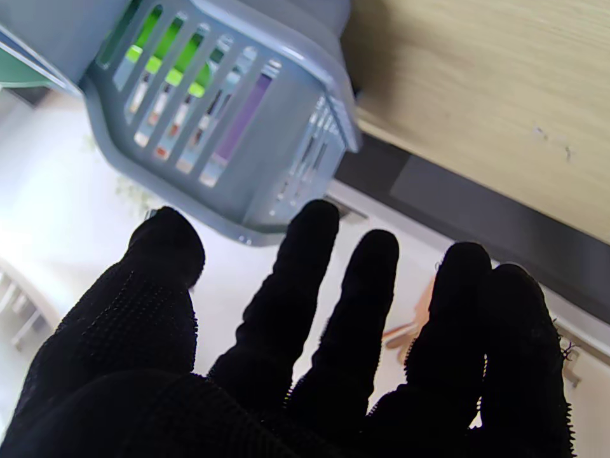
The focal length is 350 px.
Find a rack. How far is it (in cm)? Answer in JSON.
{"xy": [266, 128], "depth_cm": 24.4}
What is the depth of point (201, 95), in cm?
24.7
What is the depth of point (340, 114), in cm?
31.0
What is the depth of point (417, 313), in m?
0.574
